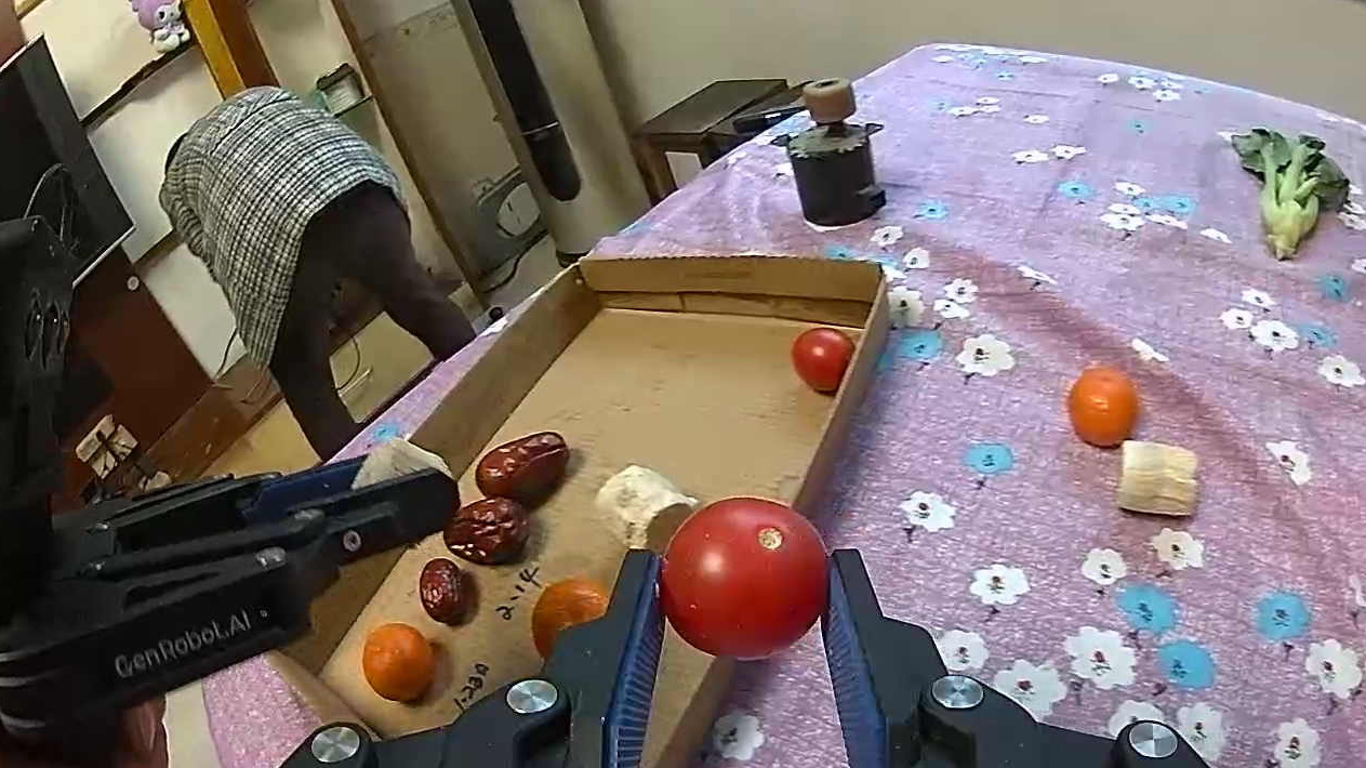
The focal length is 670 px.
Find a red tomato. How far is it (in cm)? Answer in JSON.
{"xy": [747, 568], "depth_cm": 10.7}
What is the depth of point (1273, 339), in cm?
26.1
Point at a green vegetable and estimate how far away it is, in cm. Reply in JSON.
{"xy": [1288, 207], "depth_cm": 29.9}
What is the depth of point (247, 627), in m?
0.101
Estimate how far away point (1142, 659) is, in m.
0.185
